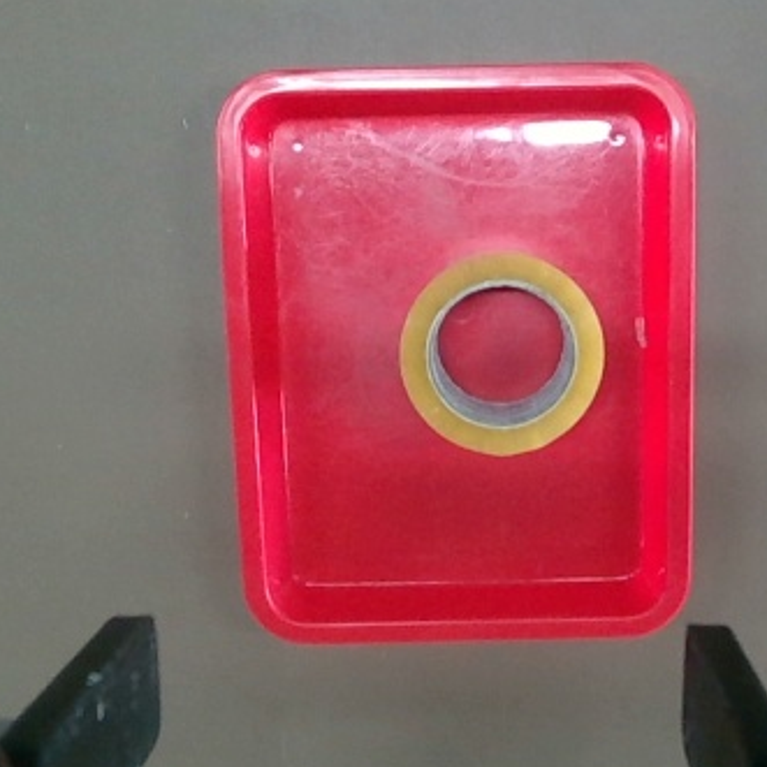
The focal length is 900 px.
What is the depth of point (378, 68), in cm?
52.2
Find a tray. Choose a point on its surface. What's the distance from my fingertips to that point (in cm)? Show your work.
Where the fingertips would meet: at (428, 645), depth ≈ 16.4 cm
Tray: at (320, 453), depth ≈ 55.1 cm
Forward = object depth - fingertip depth = 55.1 - 16.4 = 38.7 cm
Right of the fingertips ≈ -9.2 cm
Down from the fingertips ≈ 2.3 cm
Straight-line distance = √(forward² + right² + down²) = √(38.7² + (-9.2)² + 2.3²) = 39.8 cm
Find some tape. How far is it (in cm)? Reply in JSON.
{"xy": [501, 353], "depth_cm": 54.3}
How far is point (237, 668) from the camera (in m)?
0.57
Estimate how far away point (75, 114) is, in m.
0.53
